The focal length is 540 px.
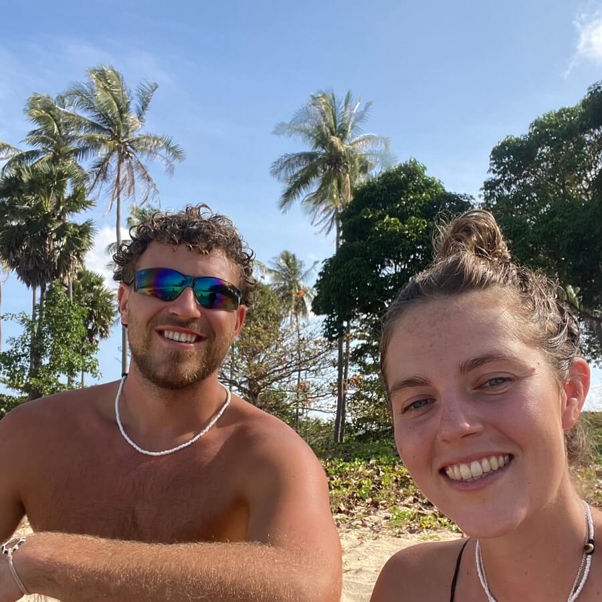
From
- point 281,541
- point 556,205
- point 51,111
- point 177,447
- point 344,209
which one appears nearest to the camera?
point 281,541

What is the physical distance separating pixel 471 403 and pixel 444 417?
0.25 ft

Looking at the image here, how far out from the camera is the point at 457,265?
162cm

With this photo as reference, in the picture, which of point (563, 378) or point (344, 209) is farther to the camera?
point (344, 209)

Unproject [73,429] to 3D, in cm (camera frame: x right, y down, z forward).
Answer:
(-103, 58, 244)

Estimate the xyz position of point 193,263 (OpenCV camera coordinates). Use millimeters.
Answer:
(-515, -181, 2578)

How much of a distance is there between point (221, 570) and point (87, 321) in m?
28.8

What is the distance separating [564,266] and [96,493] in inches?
663

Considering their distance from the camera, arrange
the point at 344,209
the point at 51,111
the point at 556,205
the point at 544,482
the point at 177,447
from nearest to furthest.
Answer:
the point at 544,482, the point at 177,447, the point at 556,205, the point at 344,209, the point at 51,111

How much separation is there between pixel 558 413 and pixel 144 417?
1.78 m

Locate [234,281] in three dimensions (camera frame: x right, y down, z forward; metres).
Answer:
(-0.33, -0.10, 2.65)

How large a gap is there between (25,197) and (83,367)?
946cm

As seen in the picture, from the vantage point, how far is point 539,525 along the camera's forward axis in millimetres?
1479

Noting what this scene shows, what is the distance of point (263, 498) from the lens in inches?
80.1

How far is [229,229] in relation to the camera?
2.78 metres

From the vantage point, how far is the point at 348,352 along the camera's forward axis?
18.3 meters

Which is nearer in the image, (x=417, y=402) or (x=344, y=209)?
(x=417, y=402)

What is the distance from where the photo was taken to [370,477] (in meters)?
9.28

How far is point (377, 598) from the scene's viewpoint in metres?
1.87

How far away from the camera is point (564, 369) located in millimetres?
1474

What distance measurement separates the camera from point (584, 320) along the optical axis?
1856 cm

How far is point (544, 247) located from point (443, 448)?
16.9 metres

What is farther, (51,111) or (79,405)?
(51,111)
